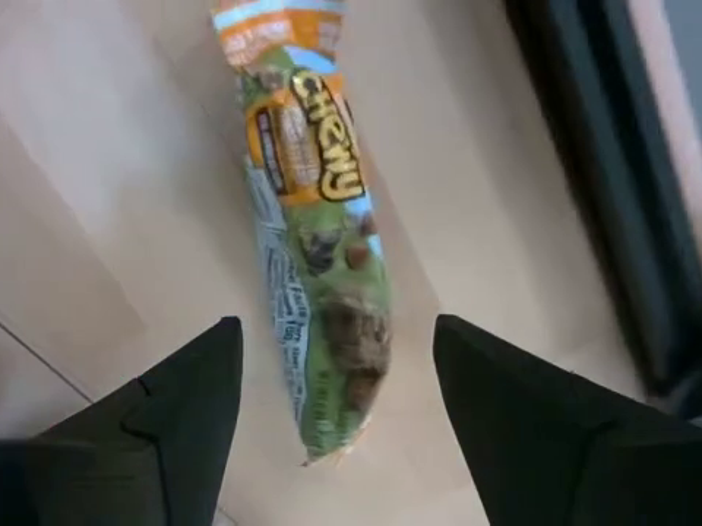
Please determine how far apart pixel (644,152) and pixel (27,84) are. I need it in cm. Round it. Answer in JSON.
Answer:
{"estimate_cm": 17}
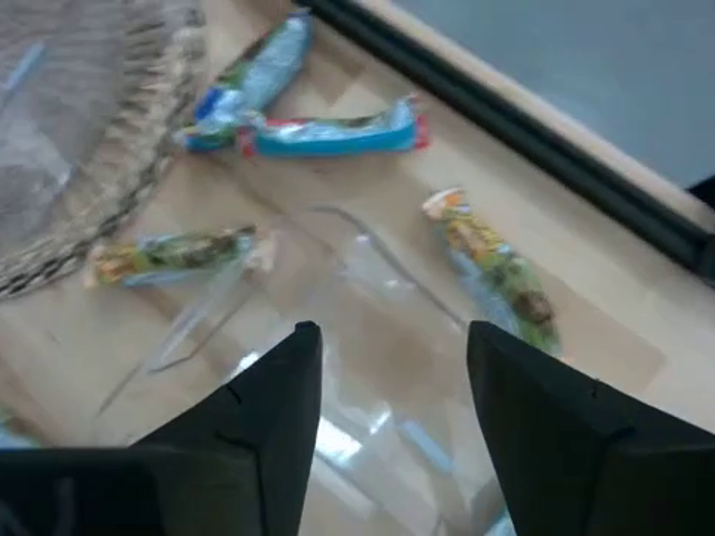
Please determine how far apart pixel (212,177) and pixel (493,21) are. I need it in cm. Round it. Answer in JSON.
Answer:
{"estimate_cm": 117}
